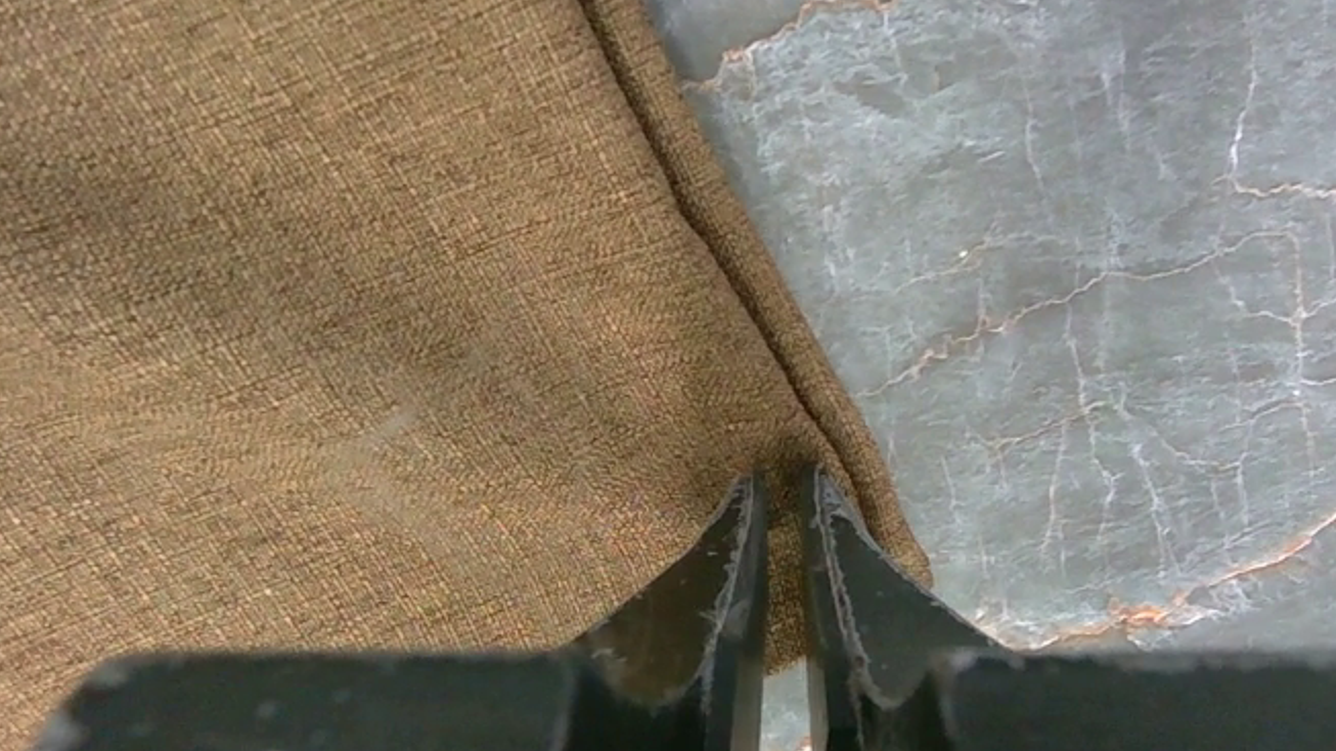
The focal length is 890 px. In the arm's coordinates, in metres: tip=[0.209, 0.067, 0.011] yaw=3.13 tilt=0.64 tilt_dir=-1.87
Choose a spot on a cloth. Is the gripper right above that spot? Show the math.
Cloth: pixel (375, 346)
Spot straight below the gripper: (782, 488)
Offset right in the image ≈ -0.061 m
Offset up in the image ≈ 0.028 m
Image right, in the arm's axes = (cos(yaw), sin(yaw)) = (cos(3.13), sin(3.13)) = (-1.000, 0.012)
Image up, in the arm's axes = (-sin(yaw), cos(yaw)) = (-0.012, -1.000)
Move = offset right × image right + offset up × image up = -0.061 × (-1.000, 0.012) + 0.028 × (-0.012, -1.000) = (0.061, -0.029) m
Goal = tip + move = (0.209, 0.067) + (0.061, -0.029) = (0.270, 0.038) m
Length of the move = √(0.061² + (-0.029)²) = 0.068 m
Lined up (within 0.02 m)? 0.068 ≥ 0.02, so no
